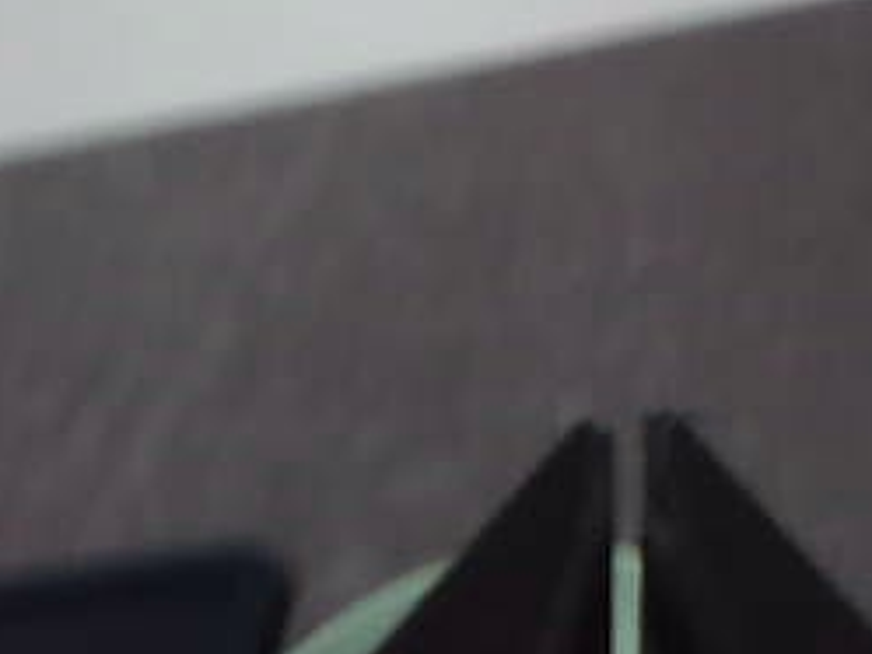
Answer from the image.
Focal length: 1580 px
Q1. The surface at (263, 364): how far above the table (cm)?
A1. Its height is 0.0 cm.

